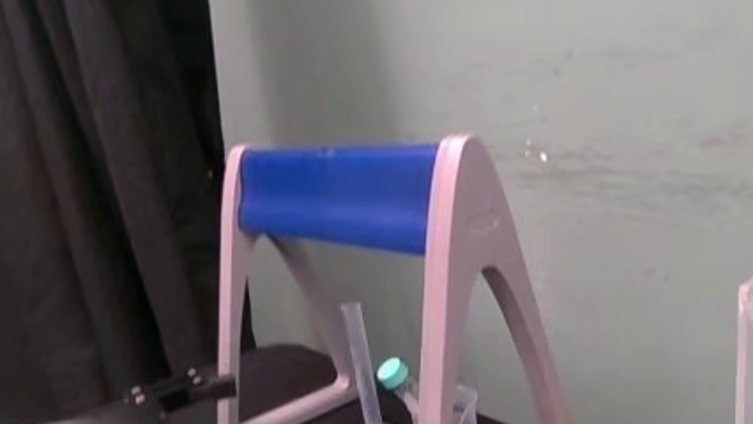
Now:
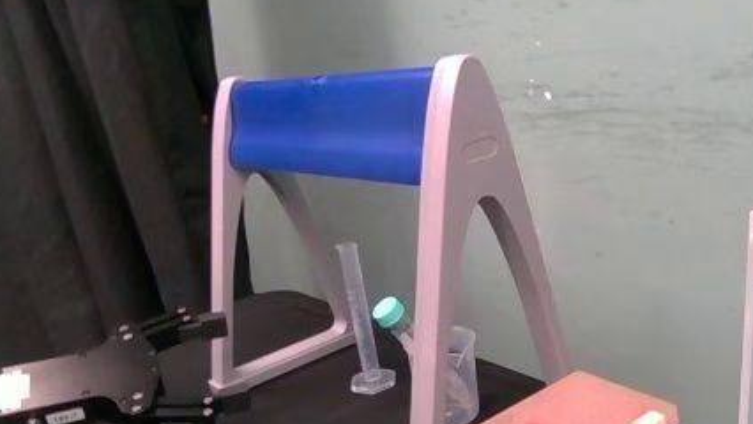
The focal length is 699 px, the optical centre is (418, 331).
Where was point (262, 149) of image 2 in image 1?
[271, 215]
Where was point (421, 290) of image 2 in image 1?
[426, 356]
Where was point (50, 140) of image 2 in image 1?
[60, 197]
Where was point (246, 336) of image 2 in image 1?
[250, 391]
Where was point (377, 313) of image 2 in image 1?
[381, 374]
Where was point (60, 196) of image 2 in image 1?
[68, 251]
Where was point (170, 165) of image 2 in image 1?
[177, 222]
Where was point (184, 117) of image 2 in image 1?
[191, 176]
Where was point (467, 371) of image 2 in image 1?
out of view
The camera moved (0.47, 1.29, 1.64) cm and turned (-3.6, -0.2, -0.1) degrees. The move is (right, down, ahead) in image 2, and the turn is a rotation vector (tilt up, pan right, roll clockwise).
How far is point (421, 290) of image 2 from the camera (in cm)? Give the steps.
In image 1: (426, 356)
Lens distortion: small
Without the rotation = (426, 356) rotated by (3.6, 0.2, 0.1) degrees = (428, 312)
Disparity in y = 312 - 290 = 22 px
Pixels from centre = 312 - 331 = -19 px
Depth = (focal length * move down - pixels from centre * move ahead) / disparity = (699 * 1.29 - (-19) * 1.64) / 22 = (901.71 - (-31.16)) / 22 = 932.87 / 22 = 42.4 cm
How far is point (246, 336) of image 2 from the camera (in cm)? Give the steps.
In image 1: (250, 391)
Lens distortion: small
Without the rotation = (250, 391) rotated by (3.6, 0.2, 0.1) degrees = (253, 347)
Disparity in y = 347 - 336 = 11 px
Pixels from centre = 347 - 331 = 16 px
Depth = (focal length * move down - pixels from centre * move ahead) / disparity = (699 * 1.29 - 16 * 1.64) / 11 = (901.71 - 26.24) / 11 = 875.47 / 11 = 79.6 cm
